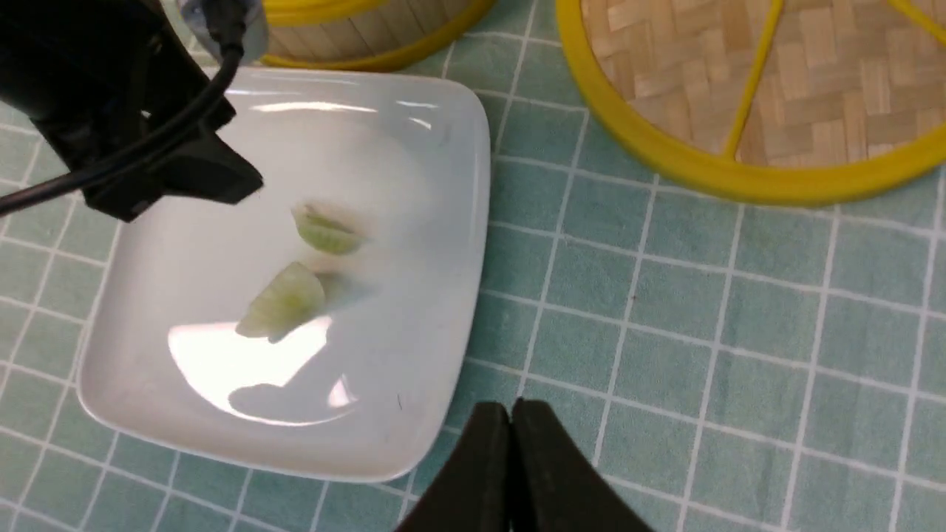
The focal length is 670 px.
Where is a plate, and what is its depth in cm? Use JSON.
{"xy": [316, 405], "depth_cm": 39.3}
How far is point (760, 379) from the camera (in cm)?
34.4
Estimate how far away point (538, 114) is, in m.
0.406
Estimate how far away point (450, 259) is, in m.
0.393
